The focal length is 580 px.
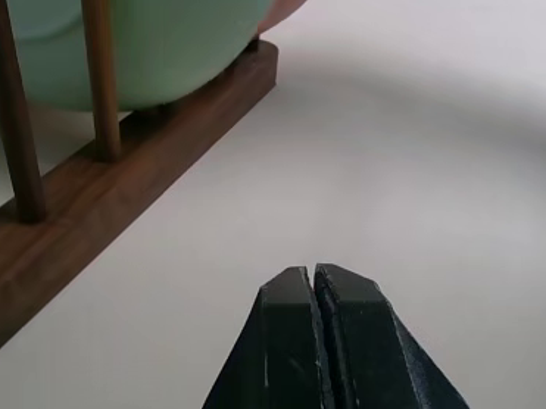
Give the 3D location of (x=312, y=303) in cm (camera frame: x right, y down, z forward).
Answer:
(0.5, 1.4, 8.0)

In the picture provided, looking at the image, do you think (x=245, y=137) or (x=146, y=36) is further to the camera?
(x=245, y=137)

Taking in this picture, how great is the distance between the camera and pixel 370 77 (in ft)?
1.019

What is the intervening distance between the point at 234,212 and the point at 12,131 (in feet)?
0.273

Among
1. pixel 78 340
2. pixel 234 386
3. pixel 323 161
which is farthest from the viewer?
pixel 323 161

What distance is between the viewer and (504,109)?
0.971 ft

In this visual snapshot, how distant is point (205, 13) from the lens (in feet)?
0.574

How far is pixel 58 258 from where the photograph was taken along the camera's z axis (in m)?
0.163

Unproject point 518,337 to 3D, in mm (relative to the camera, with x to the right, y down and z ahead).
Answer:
(74, 40, 173)

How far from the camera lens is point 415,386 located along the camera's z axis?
0.066 m

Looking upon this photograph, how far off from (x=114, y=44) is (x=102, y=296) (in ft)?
0.251

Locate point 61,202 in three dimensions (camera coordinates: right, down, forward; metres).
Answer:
(-0.064, -0.001, 0.173)

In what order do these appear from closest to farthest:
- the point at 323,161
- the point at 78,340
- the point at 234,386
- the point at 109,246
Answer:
the point at 234,386 < the point at 78,340 < the point at 109,246 < the point at 323,161

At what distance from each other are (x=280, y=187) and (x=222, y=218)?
1.19 inches

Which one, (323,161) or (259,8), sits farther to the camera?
(323,161)

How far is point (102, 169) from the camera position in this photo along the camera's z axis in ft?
0.620

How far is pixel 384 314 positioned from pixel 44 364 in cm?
10.6

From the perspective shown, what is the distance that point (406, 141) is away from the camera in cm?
26.0

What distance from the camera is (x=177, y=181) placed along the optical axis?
219 mm

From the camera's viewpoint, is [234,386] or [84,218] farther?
[84,218]

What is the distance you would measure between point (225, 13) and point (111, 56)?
0.122 feet

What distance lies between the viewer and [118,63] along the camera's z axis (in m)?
0.182

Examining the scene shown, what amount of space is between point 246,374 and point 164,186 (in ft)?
0.488
